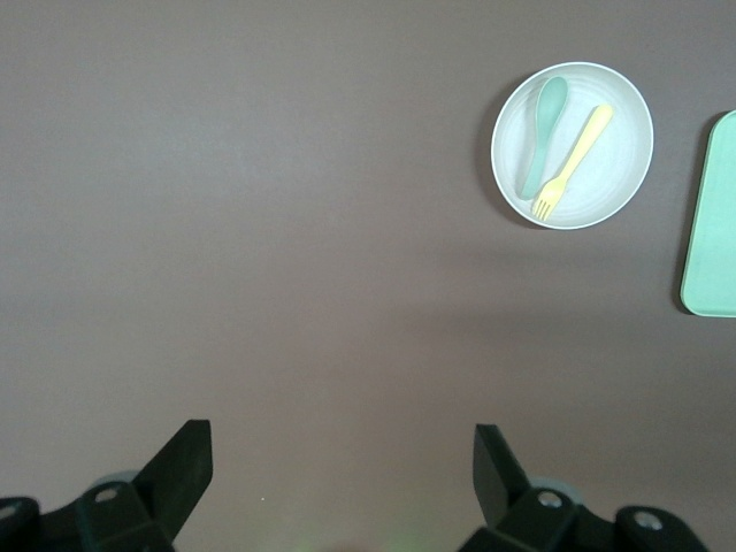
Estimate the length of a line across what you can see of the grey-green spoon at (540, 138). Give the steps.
Real size ≈ 14.9 cm
Opposite edges: (523, 199), (558, 77)
Size in the image = sqrt((558 - 523)^2 + (199 - 77)^2) = 127 px
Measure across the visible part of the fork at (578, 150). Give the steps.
Real size ≈ 16.1 cm
Opposite edges: (536, 217), (607, 105)
Size in the image = sqrt((607 - 536)^2 + (217 - 105)^2) = 133 px
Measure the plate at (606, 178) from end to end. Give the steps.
Real size ≈ 20.0 cm
Opposite edges: (572, 62), (572, 228)
Size in the image = 228 - 62 = 166 px
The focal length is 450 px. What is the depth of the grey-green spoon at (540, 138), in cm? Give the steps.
Depth = focal length * real size / size in the image = 450 * 14.9 / 127 = 52.8 cm
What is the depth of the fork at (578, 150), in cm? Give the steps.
Depth = focal length * real size / size in the image = 450 * 16.1 / 133 = 54.5 cm
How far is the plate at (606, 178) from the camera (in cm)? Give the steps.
Depth = focal length * real size / size in the image = 450 * 20.0 / 166 = 54.2 cm
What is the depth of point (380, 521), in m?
0.661
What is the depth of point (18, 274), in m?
0.598
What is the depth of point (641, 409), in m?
0.628
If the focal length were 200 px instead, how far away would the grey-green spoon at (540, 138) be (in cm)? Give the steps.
Depth = focal length * real size / size in the image = 200 * 14.9 / 127 = 23.5 cm
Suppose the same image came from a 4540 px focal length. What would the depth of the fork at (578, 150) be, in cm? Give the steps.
Depth = focal length * real size / size in the image = 4540 * 16.1 / 133 = 549.6 cm
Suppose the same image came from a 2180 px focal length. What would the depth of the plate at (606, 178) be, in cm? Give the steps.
Depth = focal length * real size / size in the image = 2180 * 20.0 / 166 = 262.7 cm
